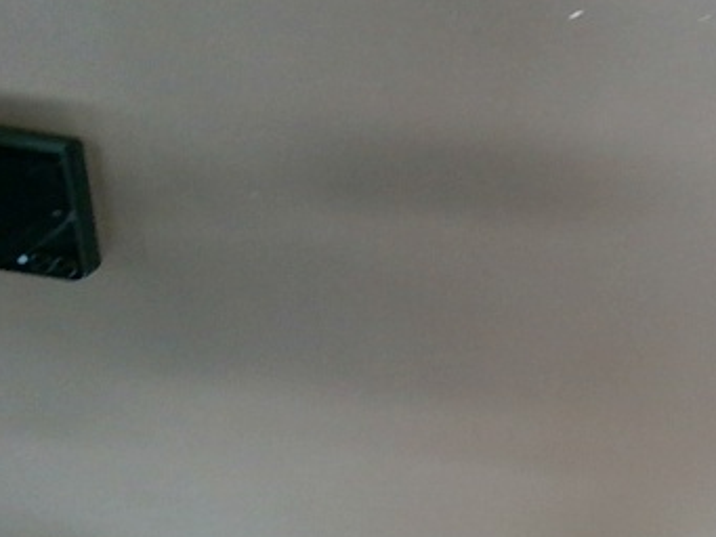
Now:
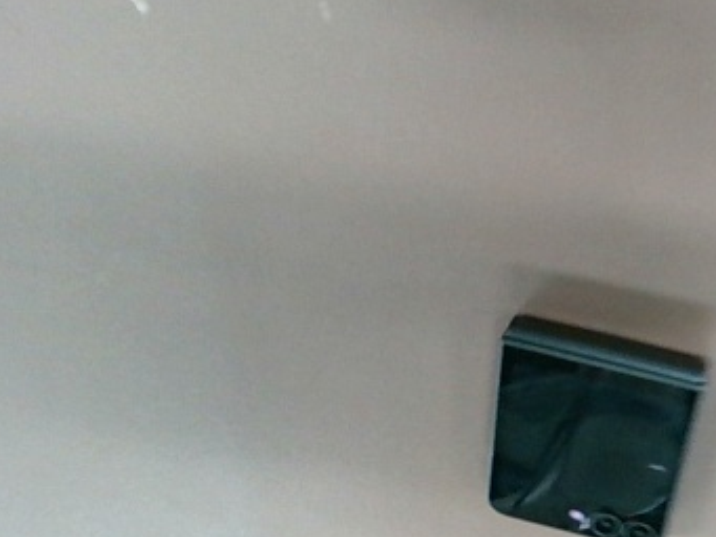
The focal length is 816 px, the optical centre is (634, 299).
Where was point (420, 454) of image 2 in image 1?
[710, 319]
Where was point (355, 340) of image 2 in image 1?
[679, 239]
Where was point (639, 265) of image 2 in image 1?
out of view
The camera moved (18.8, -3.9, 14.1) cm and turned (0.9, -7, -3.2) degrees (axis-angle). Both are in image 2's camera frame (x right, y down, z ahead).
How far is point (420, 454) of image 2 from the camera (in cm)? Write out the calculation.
In image 1: (710, 319)
Lens distortion: small
Corrected for the turn = (710, 319) rotated by (-0.9, 7, 3.2) degrees = (811, 339)
Shift in x = 811 - 420 = 391 px
Pixels from centre = 811 - 634 = 177 px
Depth = (focal length · move right - pixels from centre · move ahead) / shift = (816 · 18.8 - 177 · 14.1) / 391 = (15340.8 - 2495.7) / 391 = 12845.1 / 391 = 32.9 cm
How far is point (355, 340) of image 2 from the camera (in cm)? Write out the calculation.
In image 1: (679, 239)
Lens distortion: small
Corrected for the turn = (679, 239) rotated by (-0.9, 7, 3.2) degrees = (783, 257)
Shift in x = 783 - 355 = 428 px
Pixels from centre = 783 - 634 = 149 px
Depth = (focal length · move right - pixels from centre · move ahead) / shift = (816 · 18.8 - 149 · 14.1) / 428 = (15340.8 - 2100.9) / 428 = 13239.9 / 428 = 30.9 cm
